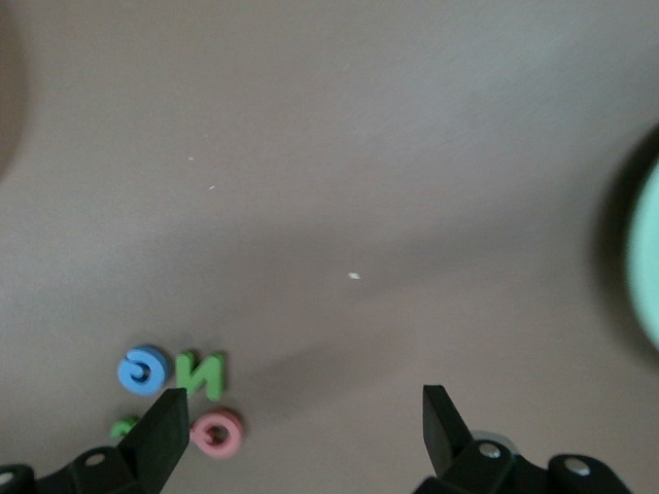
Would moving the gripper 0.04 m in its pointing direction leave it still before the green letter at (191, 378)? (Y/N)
Y

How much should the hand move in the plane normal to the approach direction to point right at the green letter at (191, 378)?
83 mm to the left, 39 mm down

